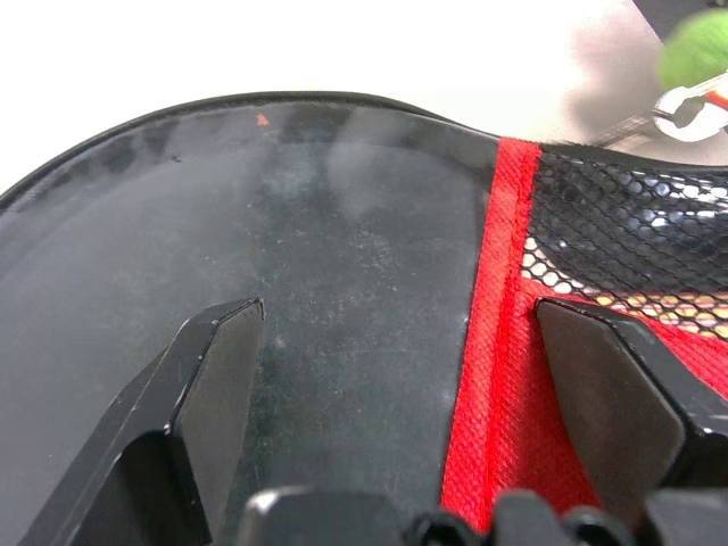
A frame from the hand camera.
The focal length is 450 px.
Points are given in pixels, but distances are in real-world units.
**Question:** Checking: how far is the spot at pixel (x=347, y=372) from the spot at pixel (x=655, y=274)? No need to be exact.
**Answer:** ~8 cm

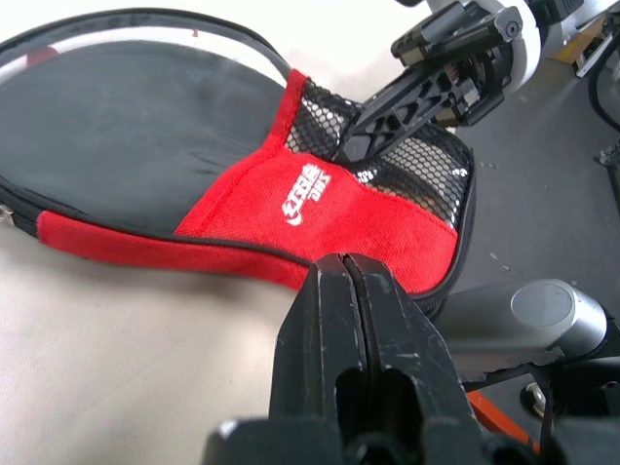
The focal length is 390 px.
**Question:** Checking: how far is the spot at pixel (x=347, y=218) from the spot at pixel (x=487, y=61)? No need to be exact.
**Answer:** ~10 cm

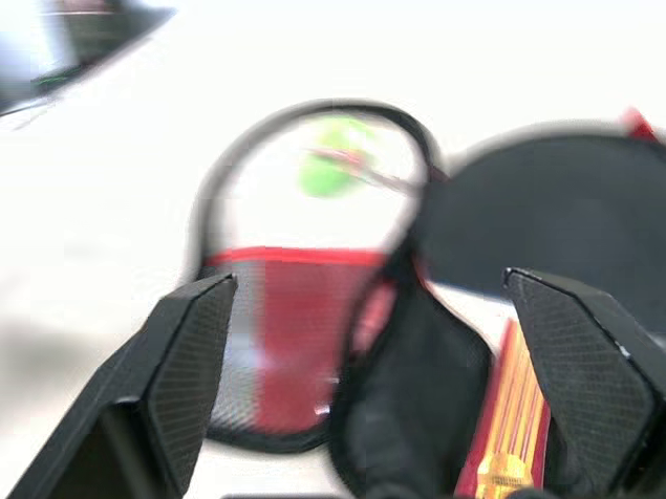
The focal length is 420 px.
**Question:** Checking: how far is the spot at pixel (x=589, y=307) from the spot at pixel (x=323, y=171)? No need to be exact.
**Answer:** ~26 cm

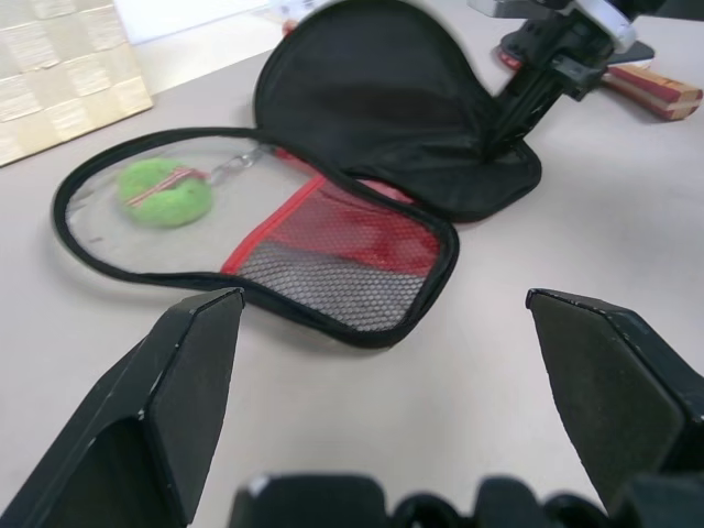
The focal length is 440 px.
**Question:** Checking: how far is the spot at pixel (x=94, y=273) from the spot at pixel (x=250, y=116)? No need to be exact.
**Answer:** ~22 cm

